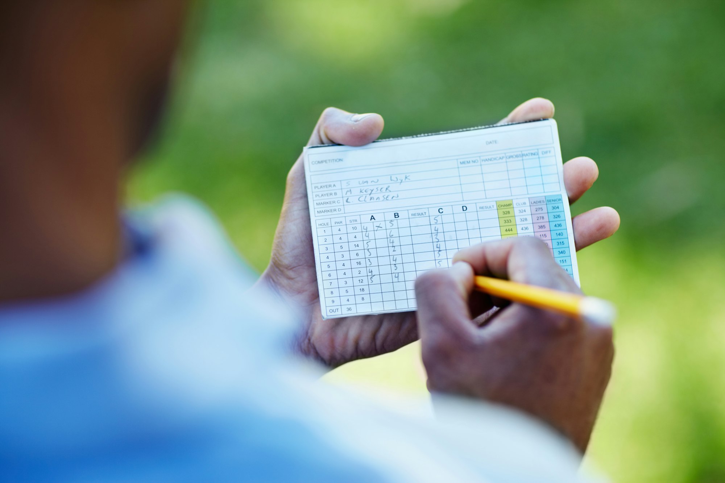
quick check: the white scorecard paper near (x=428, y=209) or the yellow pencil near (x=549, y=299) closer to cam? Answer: The yellow pencil
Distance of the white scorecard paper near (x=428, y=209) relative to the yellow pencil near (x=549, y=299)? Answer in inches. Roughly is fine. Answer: 6 in
